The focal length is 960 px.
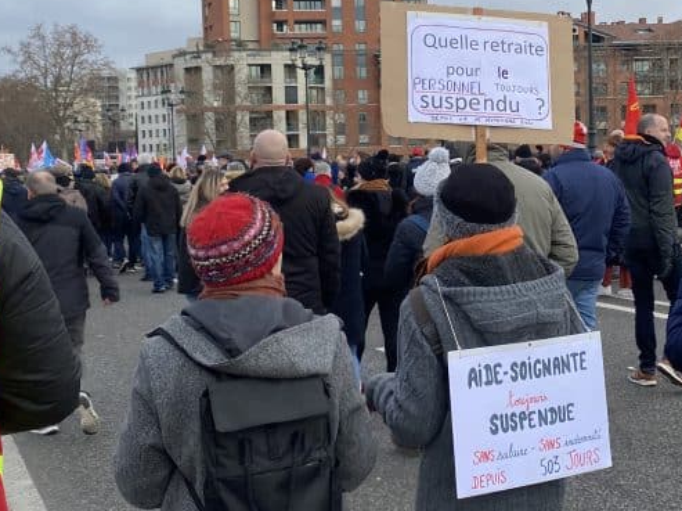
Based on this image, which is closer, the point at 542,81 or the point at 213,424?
the point at 213,424

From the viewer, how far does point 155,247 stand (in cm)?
1428

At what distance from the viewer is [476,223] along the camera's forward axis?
271 cm

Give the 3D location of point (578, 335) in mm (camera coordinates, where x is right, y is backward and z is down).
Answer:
(733, -2926, 247)

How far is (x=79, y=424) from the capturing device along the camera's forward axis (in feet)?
24.0

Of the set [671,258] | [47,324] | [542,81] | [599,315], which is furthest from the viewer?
[599,315]

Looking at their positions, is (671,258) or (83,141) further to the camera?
(83,141)

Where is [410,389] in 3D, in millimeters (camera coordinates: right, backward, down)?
(198, -2728, 376)

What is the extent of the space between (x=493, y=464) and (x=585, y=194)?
4.19 meters

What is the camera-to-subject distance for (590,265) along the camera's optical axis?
21.8ft

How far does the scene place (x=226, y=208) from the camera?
2.43m

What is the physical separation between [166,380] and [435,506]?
0.94 meters

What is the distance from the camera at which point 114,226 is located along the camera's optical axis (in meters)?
16.5

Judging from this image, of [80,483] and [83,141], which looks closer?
[80,483]

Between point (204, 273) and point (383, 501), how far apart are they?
10.3ft

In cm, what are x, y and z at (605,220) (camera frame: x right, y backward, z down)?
(186, -664, -24)

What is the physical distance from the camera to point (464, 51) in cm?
511

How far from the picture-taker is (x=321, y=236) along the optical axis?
5.94 metres

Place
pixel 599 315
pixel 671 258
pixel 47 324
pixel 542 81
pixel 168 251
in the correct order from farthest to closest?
pixel 168 251 > pixel 599 315 > pixel 671 258 > pixel 542 81 > pixel 47 324

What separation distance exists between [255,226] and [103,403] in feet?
19.0

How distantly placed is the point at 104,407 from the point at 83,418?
614 millimetres

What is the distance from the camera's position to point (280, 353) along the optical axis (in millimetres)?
2185

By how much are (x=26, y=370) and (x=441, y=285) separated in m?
1.17
